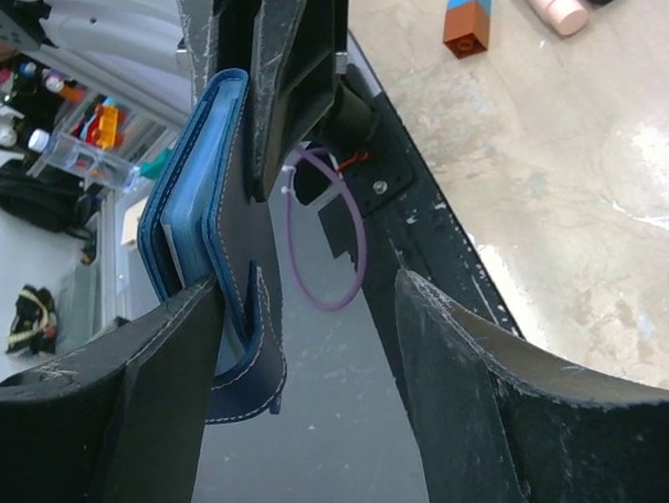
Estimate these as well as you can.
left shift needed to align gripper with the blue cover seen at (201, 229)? yes
